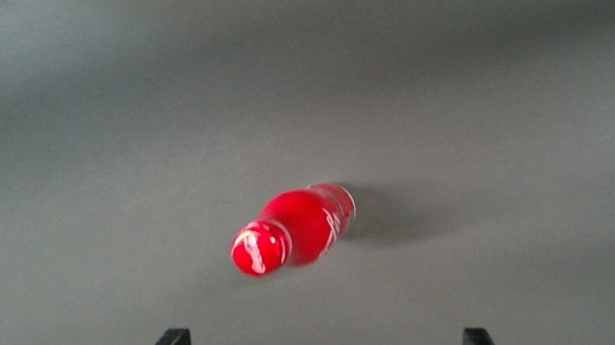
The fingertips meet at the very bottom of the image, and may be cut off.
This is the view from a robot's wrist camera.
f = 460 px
Prompt: Gripper tips nearest to the bottle at [302, 223] or the red cap at [262, 244]?
1) the red cap 2) the bottle
Response: 1

